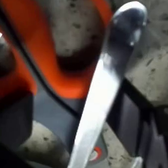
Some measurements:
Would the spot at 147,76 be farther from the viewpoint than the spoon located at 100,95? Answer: Yes.
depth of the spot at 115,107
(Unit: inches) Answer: 6.2 inches.
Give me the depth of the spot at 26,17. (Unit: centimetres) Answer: 14.0 centimetres.
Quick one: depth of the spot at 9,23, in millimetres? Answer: 140 millimetres.
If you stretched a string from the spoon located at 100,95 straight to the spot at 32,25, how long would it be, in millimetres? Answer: 39 millimetres.
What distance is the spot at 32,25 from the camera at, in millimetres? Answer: 142 millimetres.
